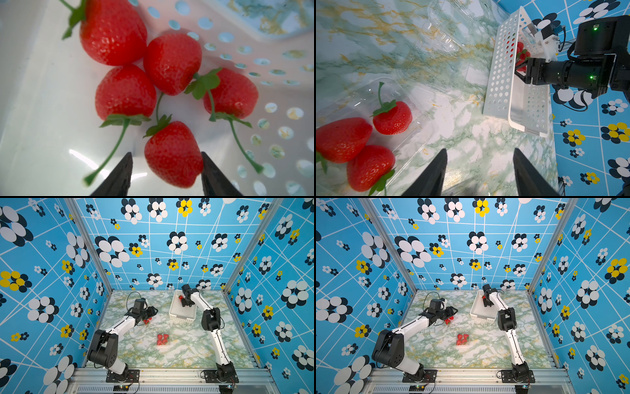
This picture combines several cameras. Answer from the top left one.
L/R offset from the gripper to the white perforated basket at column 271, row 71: 74mm right.
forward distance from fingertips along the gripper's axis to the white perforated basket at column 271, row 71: 12mm.
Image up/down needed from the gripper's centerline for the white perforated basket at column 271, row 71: Up.
